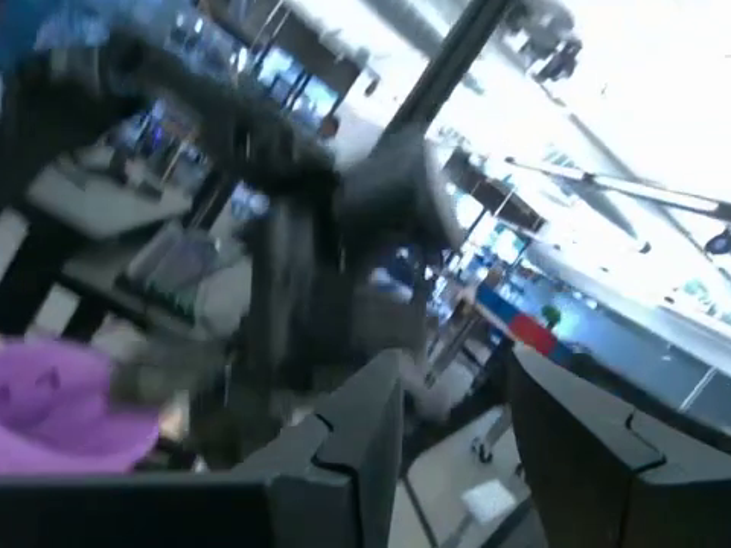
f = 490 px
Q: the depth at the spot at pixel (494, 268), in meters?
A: The camera is 4.982 m from the spot at pixel (494, 268).
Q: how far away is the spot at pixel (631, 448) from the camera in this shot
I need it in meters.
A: Looks like 0.059 m.
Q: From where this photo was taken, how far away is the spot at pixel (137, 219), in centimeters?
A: Close to 104.7 cm.
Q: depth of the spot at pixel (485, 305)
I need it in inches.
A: That's 184.9 in.
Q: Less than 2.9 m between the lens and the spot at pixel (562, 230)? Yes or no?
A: no
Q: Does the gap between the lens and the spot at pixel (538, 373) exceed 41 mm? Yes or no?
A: yes
